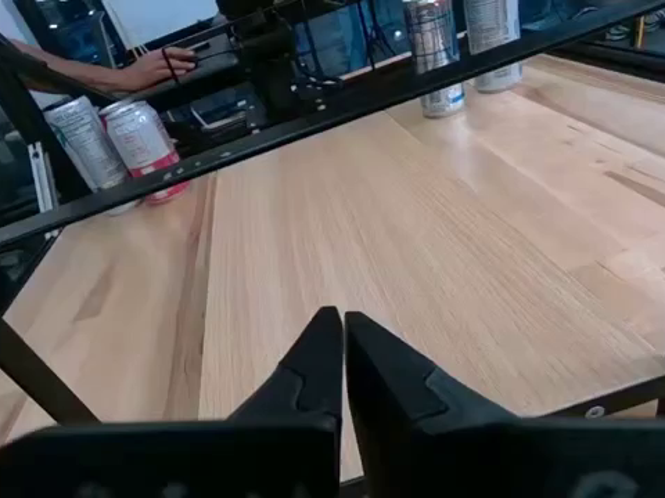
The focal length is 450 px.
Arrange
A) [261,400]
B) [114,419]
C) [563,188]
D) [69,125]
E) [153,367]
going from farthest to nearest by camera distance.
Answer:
[69,125], [563,188], [153,367], [114,419], [261,400]

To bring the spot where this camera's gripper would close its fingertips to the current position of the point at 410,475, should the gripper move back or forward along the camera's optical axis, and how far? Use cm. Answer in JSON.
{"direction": "back", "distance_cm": 5.0}

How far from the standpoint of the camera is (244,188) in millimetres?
441

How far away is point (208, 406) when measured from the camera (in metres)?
0.222

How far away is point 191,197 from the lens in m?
0.579

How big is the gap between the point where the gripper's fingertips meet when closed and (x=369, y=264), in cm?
17.4

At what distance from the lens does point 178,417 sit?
0.283 m

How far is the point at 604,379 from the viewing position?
0.589 ft

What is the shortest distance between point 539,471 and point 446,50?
551mm

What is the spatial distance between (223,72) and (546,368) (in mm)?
552

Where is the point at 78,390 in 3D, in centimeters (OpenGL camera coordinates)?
(-19.3, -10.8, -32.8)

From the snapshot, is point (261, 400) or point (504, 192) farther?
point (504, 192)

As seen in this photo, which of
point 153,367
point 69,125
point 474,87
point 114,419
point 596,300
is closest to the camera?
point 596,300

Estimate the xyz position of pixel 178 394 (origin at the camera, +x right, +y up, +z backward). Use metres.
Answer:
(-0.105, -0.099, -0.299)

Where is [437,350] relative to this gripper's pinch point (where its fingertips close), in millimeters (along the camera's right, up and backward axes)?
(44, -29, -103)

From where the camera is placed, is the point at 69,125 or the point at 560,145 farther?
the point at 69,125

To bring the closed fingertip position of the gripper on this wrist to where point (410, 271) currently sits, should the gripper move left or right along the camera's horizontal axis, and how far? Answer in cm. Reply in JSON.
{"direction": "right", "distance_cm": 4.1}

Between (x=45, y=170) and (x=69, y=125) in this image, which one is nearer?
(x=69, y=125)

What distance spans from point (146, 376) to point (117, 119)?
0.355m

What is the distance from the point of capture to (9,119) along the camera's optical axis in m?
0.642

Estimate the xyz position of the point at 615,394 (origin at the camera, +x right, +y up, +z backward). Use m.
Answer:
(0.108, -0.056, -0.176)

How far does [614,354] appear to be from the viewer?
0.614ft

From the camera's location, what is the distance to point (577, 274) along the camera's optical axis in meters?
0.289

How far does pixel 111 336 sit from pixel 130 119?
29.1 centimetres

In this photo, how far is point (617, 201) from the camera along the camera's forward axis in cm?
33.6

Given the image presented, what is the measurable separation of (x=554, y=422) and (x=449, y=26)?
551 millimetres

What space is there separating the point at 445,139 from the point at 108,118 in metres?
0.406
